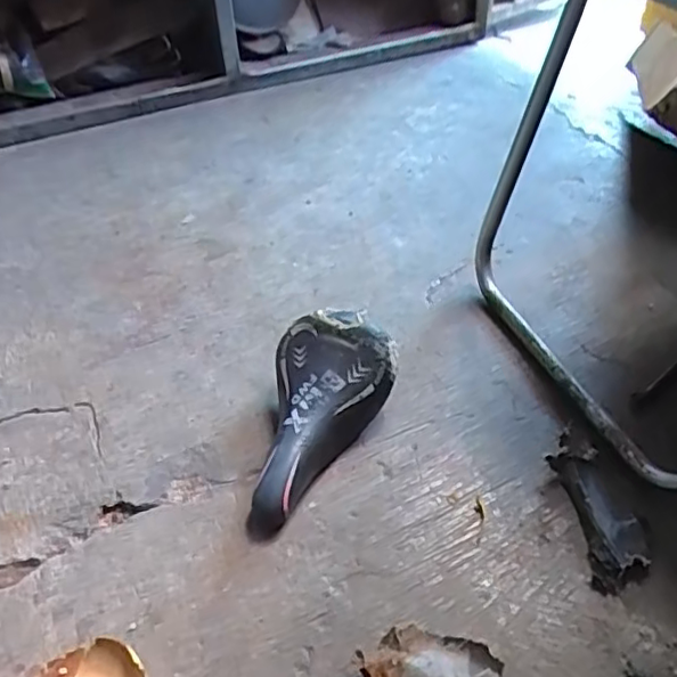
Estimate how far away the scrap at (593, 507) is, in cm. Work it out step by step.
Opposite edges: (567, 423), (626, 583)
Physical size ≈ 16.3 cm
Size in pixels = sqrt((626 - 567)^2 + (583 - 423)^2) = 171 px
Focal length ≈ 680 px
Distance = focal length * physical size / size in pixels = 680 * 16.3 / 171 = 64.8 cm
